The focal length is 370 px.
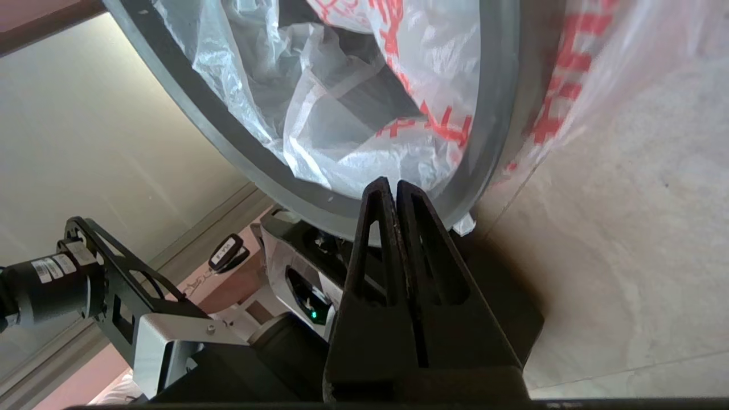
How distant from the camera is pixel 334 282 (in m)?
0.441

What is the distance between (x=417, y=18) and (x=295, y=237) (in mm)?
392

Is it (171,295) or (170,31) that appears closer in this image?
(170,31)

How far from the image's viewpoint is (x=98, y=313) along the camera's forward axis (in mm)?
503

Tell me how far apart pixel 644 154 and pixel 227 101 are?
1.255 ft

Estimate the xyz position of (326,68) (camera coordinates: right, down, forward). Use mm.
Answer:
(-24, -85, 228)

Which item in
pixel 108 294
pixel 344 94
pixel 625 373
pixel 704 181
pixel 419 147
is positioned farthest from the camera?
pixel 625 373

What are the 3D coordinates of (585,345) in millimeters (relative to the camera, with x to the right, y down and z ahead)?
(377, 239, 618)

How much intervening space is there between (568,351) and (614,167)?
0.437 m

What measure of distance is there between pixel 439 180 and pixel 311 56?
0.439 ft

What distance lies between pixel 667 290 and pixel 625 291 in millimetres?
52

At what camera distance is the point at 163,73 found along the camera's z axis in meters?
0.241

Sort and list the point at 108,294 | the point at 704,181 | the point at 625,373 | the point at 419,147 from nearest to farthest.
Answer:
1. the point at 419,147
2. the point at 704,181
3. the point at 108,294
4. the point at 625,373

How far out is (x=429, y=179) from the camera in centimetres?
16.3

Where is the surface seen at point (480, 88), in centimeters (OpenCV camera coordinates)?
(3.0, -3.0, 9.4)

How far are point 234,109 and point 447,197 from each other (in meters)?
0.183

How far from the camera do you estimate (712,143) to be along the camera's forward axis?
308 millimetres

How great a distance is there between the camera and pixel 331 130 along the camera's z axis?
8.35 inches

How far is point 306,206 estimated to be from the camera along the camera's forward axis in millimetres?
238

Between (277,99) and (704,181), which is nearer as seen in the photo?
(277,99)

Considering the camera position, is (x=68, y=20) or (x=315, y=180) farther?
(x=68, y=20)

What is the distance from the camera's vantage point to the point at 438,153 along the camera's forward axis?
15.2cm

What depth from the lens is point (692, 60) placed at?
0.926 ft
